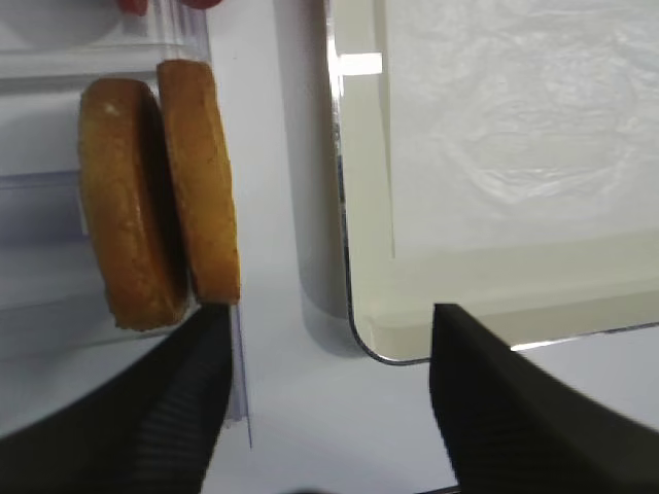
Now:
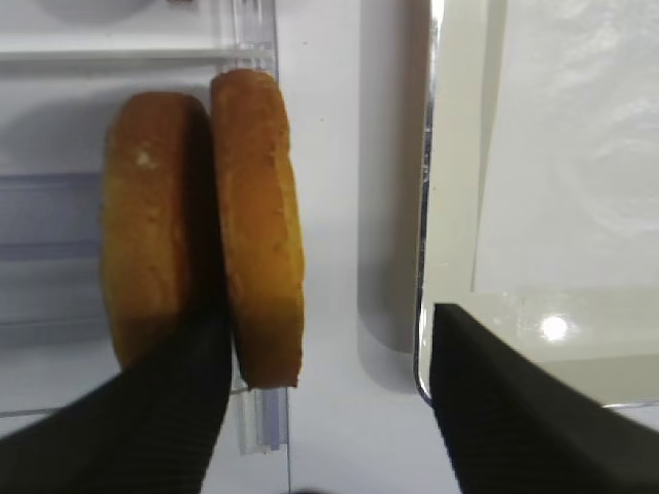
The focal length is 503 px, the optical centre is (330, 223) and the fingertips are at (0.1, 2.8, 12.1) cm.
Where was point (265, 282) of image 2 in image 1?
[202, 186]
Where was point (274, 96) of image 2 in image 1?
[204, 67]
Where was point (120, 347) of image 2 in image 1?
[97, 240]
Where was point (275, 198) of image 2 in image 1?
[206, 126]
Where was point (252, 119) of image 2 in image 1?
[187, 78]
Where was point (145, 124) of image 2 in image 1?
[110, 90]
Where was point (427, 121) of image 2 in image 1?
[334, 105]
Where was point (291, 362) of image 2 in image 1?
[229, 263]
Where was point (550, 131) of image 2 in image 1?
[434, 117]
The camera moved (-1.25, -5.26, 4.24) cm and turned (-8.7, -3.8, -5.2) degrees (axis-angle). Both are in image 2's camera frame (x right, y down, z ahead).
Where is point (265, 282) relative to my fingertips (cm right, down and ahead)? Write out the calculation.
Same point in image 1: (202, 186)
Lens distortion: small
Corrected for the turn = (202, 186) rotated by (8.7, 3.8, 5.2) degrees = (242, 99)
Parallax in y = 99 − 282 = -183 px
Pixels from centre = 99 − 223 = -124 px
Depth = (focal length × move down − pixels from centre × move ahead) ÷ parallax = (503 × (-5.26) − (-124) × 4.24) ÷ (-183) = (-2645.78 − (-525.76)) ÷ (-183) = -2120.02 ÷ (-183) = 11.6 cm
Right of the camera = (x − centre x) × depth ÷ focal length = (265 − 330) × 11.6 ÷ 503 = -1.5 cm
Down from the camera = (y − centre y) × depth ÷ focal length = (282 − 223) × 11.6 ÷ 503 = 1.4 cm
Offset = (right, down, depth) − fingertips = (-1.5, 1.4, 11.6) − (0.1, 2.8, 12.1) = (-1.6, -1.4, -0.5) cm
Between the fingers? maybe
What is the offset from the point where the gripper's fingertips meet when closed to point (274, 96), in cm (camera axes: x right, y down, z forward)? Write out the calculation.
Same point in image 1: (204, 67)
Lens distortion: small
Corrected for the turn = (204, 67) rotated by (8.7, 3.8, 5.2) degrees = (251, -29)
Parallax in y = -29 − 96 = -125 px
Pixels from centre = -29 − 223 = -252 px
Depth = (focal length × move down − pixels from centre × move ahead) ÷ parallax = (503 × (-5.26) − (-252) × 4.24) ÷ (-125) = (-2645.78 − (-1068.48)) ÷ (-125) = -1577.3 ÷ (-125) = 12.6 cm
Right of the camera = (x − centre x) × depth ÷ focal length = (274 − 330) × 12.6 ÷ 503 = -1.4 cm
Down from the camera = (y − centre y) × depth ÷ focal length = (96 − 223) × 12.6 ÷ 503 = -3.2 cm
Offset = (right, down, depth) − fingertips = (-1.4, -3.2, 12.6) − (0.1, 2.8, 12.1) = (-1.5, -6.0, 0.5) cm
Between the fingers? no
